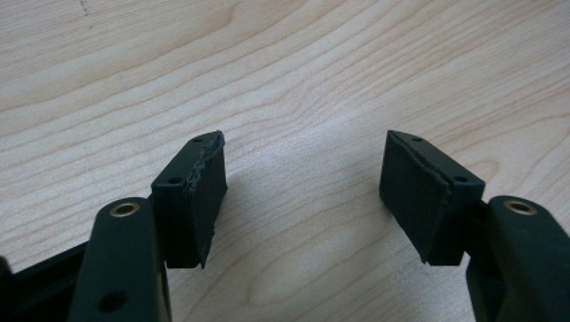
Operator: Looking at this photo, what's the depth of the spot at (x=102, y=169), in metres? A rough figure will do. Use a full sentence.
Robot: The spot at (x=102, y=169) is at a depth of 0.11 metres.
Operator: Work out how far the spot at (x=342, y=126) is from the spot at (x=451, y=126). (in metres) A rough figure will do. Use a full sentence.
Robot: The vector from the spot at (x=342, y=126) to the spot at (x=451, y=126) has a length of 0.05 metres.
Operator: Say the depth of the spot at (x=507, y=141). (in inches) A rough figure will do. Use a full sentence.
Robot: The estimated depth of the spot at (x=507, y=141) from the camera is 5 inches.
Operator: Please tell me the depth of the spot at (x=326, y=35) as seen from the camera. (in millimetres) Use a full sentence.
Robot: The spot at (x=326, y=35) has a depth from the camera of 144 millimetres.
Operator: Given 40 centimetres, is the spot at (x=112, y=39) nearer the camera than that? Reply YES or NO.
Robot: YES
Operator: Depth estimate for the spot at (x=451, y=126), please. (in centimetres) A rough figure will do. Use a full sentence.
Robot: The depth of the spot at (x=451, y=126) is 12 centimetres.
